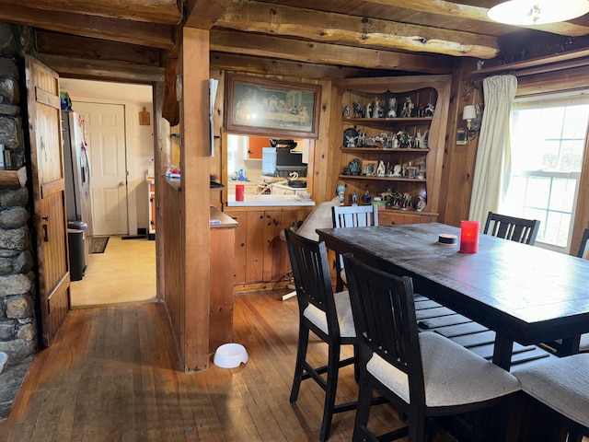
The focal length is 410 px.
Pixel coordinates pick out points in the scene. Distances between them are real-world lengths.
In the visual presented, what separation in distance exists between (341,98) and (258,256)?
68.8 inches

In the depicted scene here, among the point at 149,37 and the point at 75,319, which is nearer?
the point at 149,37

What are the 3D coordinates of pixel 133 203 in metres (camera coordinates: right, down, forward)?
(-2.42, -0.26, 6.14)

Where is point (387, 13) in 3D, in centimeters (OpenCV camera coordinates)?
(65, -144, 283)

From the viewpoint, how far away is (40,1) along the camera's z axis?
2.04 meters

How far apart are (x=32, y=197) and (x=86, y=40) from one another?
137 centimetres

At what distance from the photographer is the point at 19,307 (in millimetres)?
2527

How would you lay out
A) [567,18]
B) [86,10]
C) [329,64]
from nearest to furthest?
[567,18] < [86,10] < [329,64]

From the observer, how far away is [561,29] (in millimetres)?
2551

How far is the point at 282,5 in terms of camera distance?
2701 mm

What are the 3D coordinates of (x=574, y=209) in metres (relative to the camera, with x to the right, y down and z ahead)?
(2.02, -0.08, 2.95)

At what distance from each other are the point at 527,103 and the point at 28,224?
374 cm

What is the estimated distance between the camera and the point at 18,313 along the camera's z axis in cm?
253

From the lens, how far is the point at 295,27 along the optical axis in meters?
2.76

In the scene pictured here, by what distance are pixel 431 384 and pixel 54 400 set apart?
6.32ft

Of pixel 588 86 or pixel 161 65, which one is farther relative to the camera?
pixel 161 65

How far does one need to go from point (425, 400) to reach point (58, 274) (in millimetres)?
2719

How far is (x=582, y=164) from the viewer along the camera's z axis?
2.87 m

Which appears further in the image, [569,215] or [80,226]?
[80,226]

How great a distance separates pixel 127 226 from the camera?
243 inches

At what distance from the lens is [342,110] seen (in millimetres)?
4035

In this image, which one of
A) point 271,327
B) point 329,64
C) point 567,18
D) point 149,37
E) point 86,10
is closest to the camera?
point 567,18

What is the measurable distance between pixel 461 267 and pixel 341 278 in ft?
3.37
